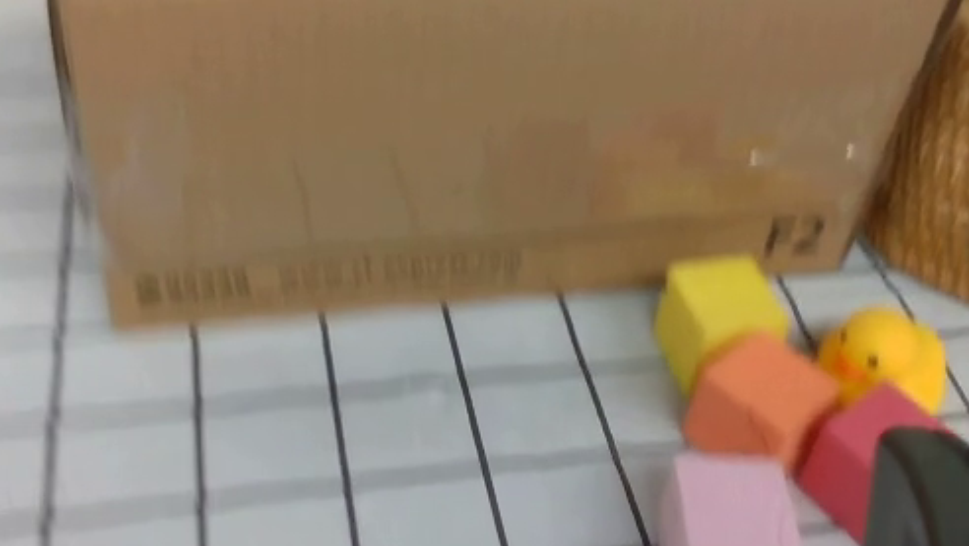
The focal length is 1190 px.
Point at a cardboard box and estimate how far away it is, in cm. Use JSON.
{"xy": [331, 142], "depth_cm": 41.5}
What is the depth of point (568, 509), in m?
0.42
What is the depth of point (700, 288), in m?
0.47
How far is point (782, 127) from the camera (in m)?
0.46
